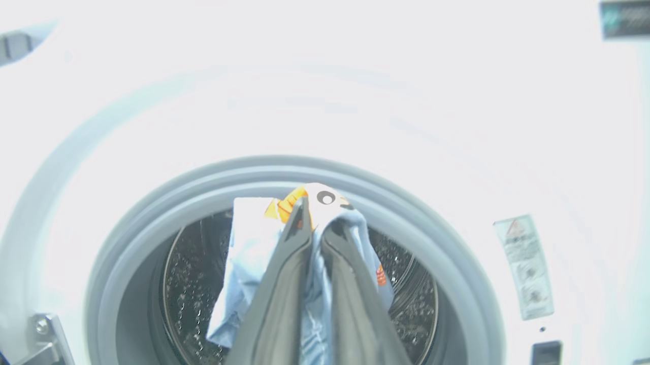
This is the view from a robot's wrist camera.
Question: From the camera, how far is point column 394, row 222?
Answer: 14.7 centimetres

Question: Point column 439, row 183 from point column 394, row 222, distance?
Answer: 3.4 centimetres

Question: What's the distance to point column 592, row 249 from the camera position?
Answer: 13.6 centimetres

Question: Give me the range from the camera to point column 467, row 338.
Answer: 15.4 centimetres

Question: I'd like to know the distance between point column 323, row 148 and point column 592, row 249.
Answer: 16.6 centimetres

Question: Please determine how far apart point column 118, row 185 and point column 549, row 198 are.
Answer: 26.2 centimetres

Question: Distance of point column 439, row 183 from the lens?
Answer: 14.4 centimetres

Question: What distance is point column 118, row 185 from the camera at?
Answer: 16.0 centimetres

